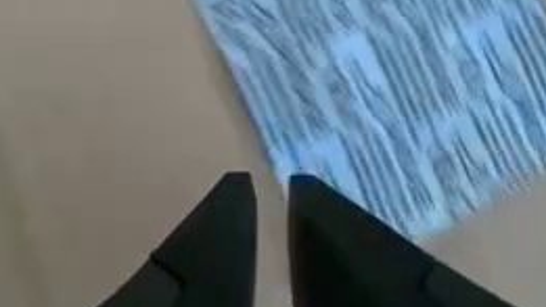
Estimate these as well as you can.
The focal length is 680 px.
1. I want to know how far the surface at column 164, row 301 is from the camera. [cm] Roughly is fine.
Roughly 7 cm.
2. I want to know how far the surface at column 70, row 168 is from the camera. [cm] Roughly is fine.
Roughly 14 cm.
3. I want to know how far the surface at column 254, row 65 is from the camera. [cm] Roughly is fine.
Roughly 15 cm.
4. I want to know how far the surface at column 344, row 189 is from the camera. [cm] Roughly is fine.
Roughly 16 cm.
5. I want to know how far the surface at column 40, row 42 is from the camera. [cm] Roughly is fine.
Roughly 13 cm.
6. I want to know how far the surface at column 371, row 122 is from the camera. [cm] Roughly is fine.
Roughly 16 cm.
